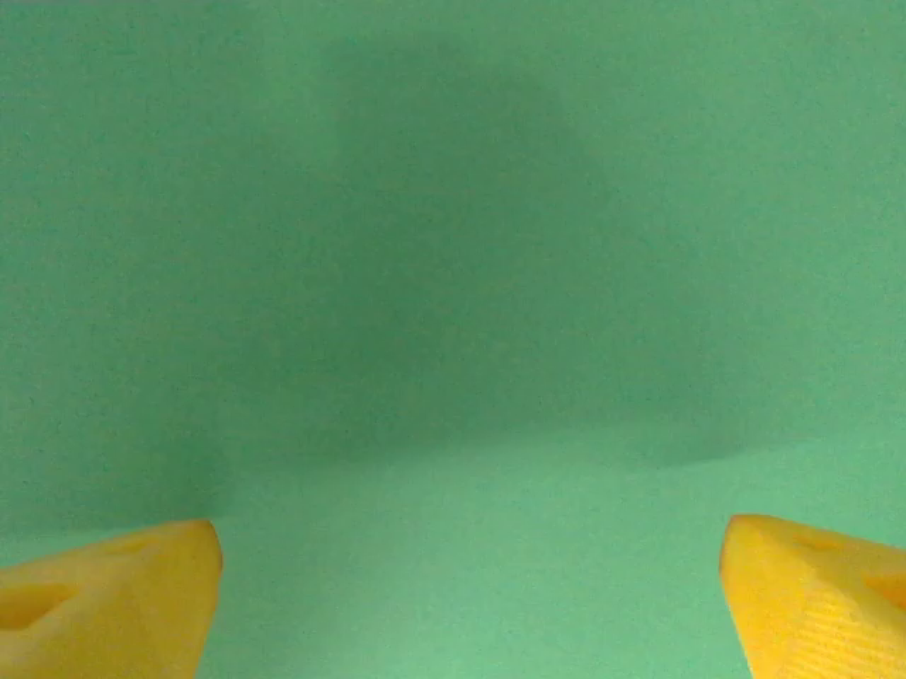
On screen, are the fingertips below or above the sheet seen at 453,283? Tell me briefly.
In the picture, the fingertips are below the sheet seen at 453,283.
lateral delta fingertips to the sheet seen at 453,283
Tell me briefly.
0.3 cm left.
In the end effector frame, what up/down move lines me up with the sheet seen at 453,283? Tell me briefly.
Approximately 4.0 cm up.
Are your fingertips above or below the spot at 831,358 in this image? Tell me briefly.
In the image, the fingertips are below the spot at 831,358.
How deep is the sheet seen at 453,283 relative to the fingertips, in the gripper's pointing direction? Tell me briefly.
The sheet seen at 453,283 is 2.1 cm ahead.
